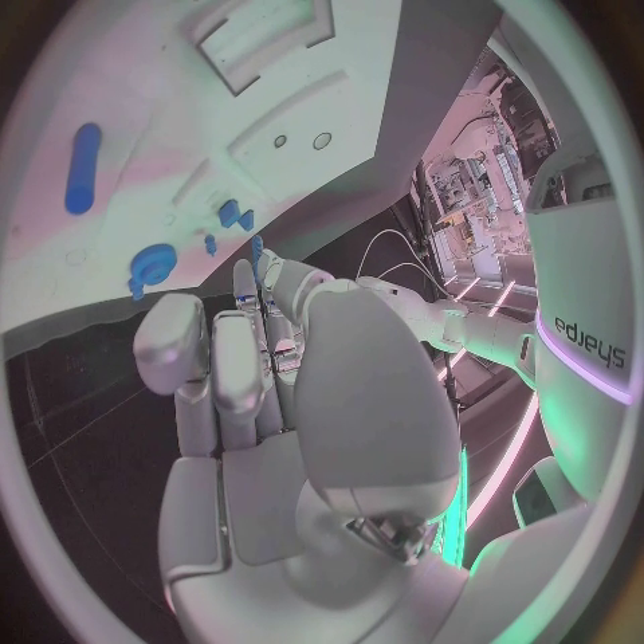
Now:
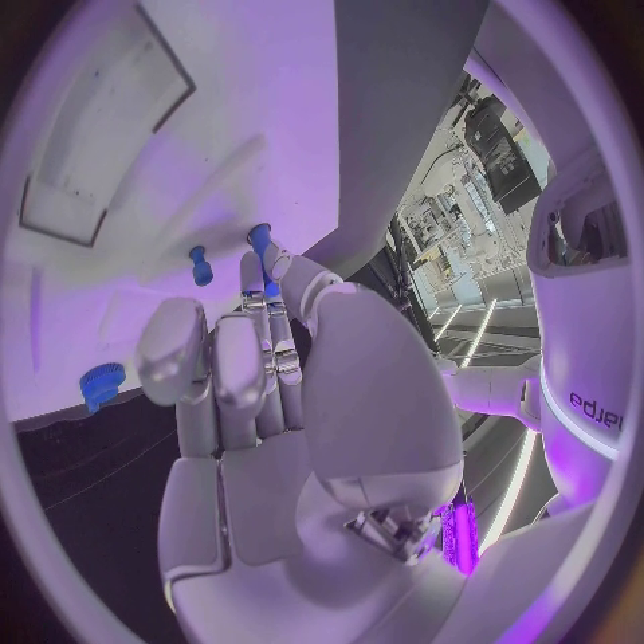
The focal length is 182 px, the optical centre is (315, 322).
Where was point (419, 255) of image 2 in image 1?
[442, 217]
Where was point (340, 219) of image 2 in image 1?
[376, 146]
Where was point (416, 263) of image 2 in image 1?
[438, 225]
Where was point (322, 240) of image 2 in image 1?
[358, 166]
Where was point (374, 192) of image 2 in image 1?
[405, 133]
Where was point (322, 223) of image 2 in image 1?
[361, 149]
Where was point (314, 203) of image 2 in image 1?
[358, 130]
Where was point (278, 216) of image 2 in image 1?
[332, 133]
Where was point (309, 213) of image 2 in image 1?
[353, 138]
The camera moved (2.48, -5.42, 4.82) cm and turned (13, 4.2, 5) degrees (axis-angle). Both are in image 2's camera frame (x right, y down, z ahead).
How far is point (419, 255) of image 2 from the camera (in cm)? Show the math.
In image 1: (442, 217)
Lens distortion: too large to triangulate
Depth ≈ 286.1 cm
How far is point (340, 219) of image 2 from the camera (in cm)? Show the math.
In image 1: (376, 146)
Lens distortion: too large to triangulate
Depth ≈ 22.8 cm
